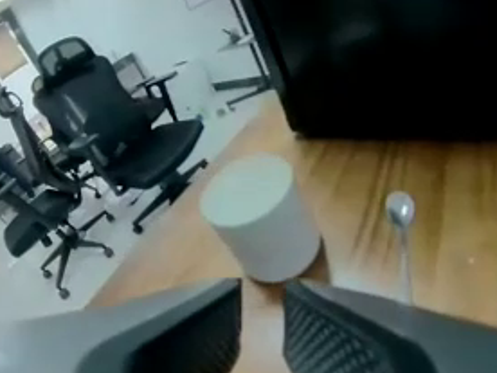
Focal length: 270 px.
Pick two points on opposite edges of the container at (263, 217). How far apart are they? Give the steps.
True size ≈ 7.0 cm
Edges: (223, 240), (303, 199)
Size in the image = √((303 - 223)² + (240 - 199)²) = 90 px
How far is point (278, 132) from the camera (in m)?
0.449
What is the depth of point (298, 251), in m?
0.218
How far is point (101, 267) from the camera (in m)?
1.464
